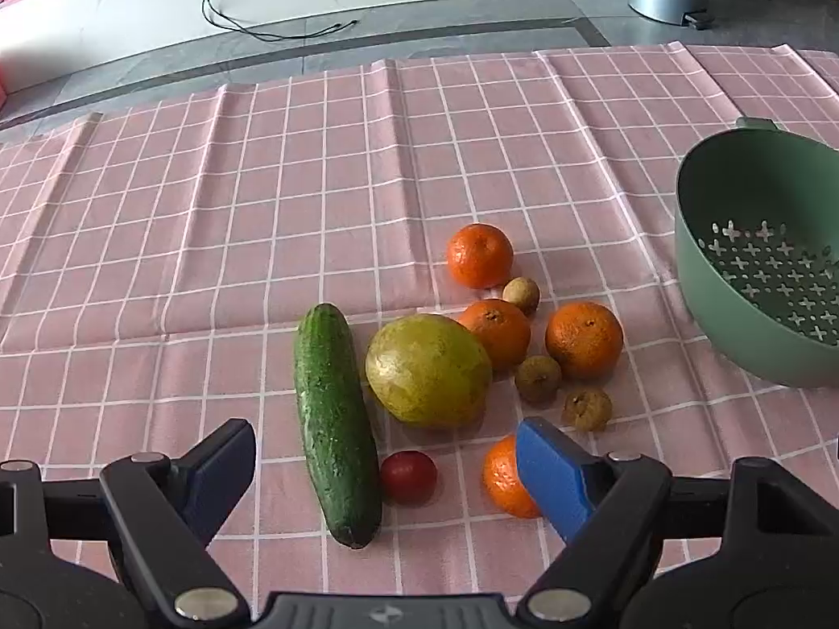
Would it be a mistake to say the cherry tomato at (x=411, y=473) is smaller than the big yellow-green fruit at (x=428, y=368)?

no

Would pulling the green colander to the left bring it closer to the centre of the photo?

yes

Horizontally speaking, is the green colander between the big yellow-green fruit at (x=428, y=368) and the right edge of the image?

yes

